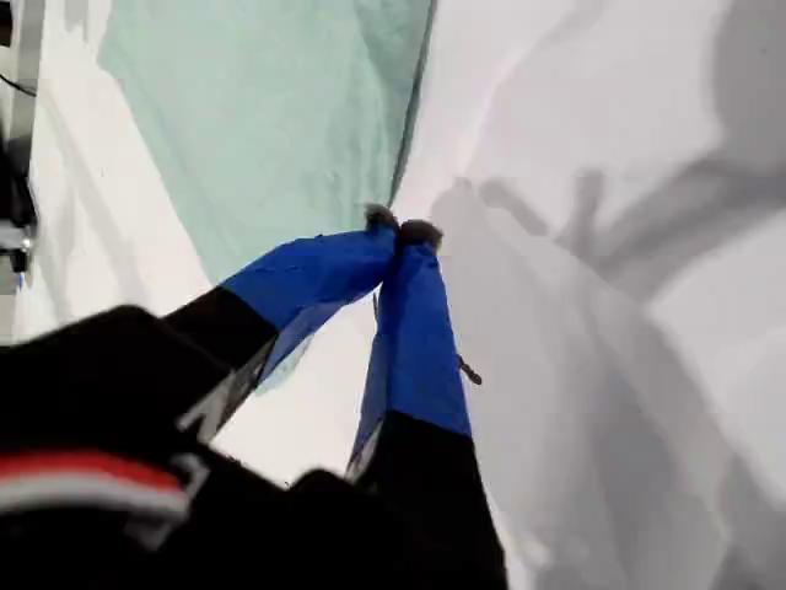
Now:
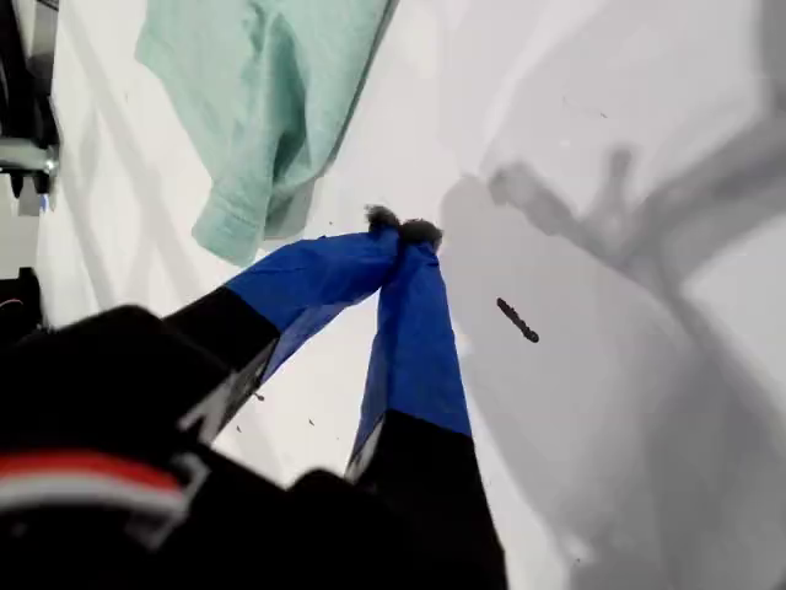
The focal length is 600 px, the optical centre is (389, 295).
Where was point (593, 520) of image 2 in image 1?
[546, 530]
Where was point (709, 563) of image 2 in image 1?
[645, 557]
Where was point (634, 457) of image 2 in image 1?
[574, 466]
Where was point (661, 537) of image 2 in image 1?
[604, 538]
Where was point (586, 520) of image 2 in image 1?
[540, 531]
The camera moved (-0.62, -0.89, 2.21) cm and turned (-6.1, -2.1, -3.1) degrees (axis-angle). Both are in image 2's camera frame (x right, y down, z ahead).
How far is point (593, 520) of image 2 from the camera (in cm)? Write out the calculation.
In image 1: (546, 530)
Lens distortion: small
With the camera's turn undone = (546, 530) rotated by (6.1, 2.1, 3.1) degrees = (553, 469)
Shift in y = 469 - 520 = -51 px
Pixels from centre = 469 - 295 = 174 px
Depth = (focal length × move down - pixels from centre × move ahead) / shift = (600 × (-0.89) - 174 × 2.21) / (-51) = (-534 - 384.54) / (-51) = -918.54 / (-51) = 18.0 cm
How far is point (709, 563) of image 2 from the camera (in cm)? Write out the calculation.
In image 1: (645, 557)
Lens distortion: small
With the camera's turn undone = (645, 557) rotated by (6.1, 2.1, 3.1) degrees = (648, 501)
Shift in y = 501 - 563 = -62 px
Pixels from centre = 501 - 295 = 206 px
Depth = (focal length × move down - pixels from centre × move ahead) / shift = (600 × (-0.89) - 206 × 2.21) / (-62) = (-534 - 455.26) / (-62) = -989.26 / (-62) = 16.0 cm
